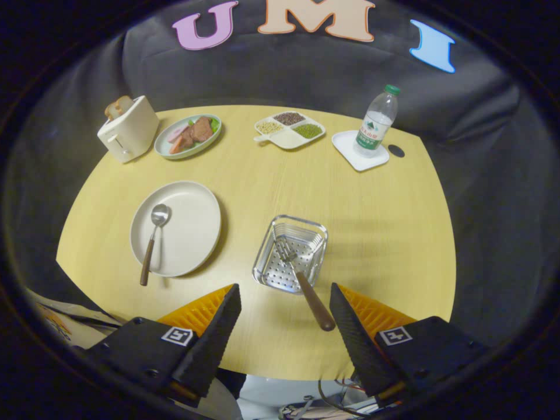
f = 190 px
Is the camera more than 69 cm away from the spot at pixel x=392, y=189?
nope
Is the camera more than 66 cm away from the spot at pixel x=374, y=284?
nope
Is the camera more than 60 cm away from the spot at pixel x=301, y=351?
nope
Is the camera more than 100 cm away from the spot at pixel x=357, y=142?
nope
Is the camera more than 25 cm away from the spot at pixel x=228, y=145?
yep
